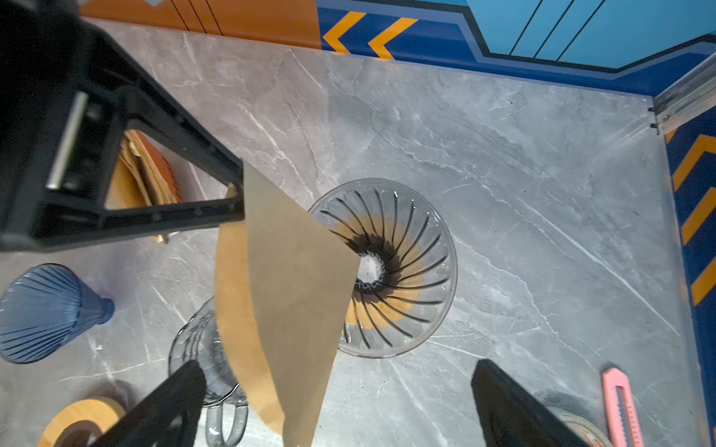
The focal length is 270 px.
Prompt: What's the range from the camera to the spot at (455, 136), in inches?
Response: approx. 16.7in

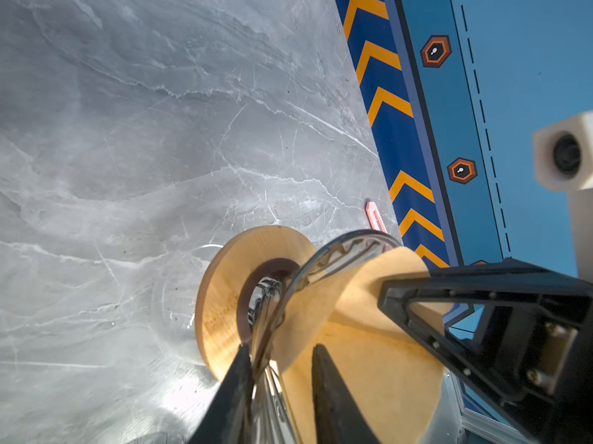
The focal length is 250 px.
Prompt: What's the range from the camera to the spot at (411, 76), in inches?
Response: approx. 18.2in

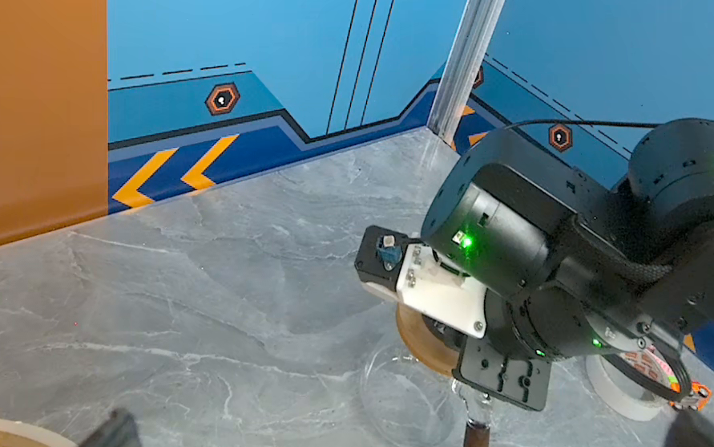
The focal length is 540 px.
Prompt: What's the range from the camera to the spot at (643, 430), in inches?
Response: approx. 24.3in

